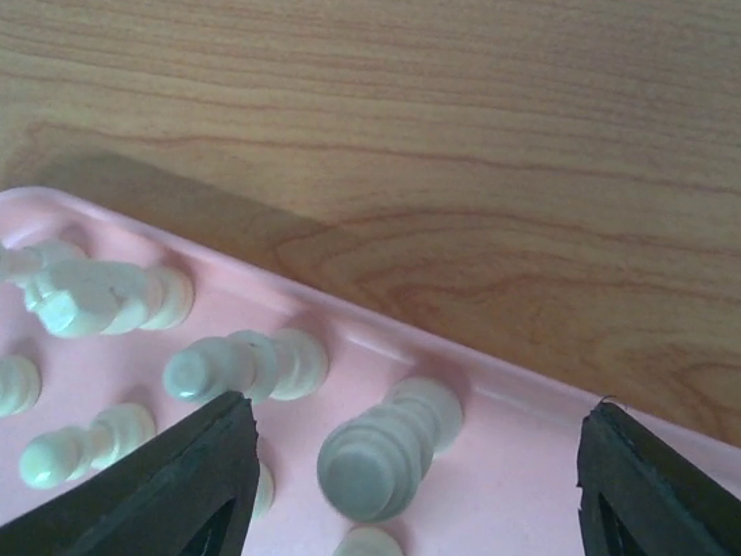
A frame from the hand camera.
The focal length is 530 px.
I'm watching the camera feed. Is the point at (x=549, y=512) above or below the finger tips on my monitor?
Below

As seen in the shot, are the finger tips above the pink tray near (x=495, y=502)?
Yes

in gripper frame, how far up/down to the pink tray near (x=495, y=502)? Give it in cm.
Down by 3.0 cm

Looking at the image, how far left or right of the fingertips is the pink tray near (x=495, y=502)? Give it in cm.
Right by 1.6 cm

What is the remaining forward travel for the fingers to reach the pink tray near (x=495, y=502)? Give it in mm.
Approx. 9 mm

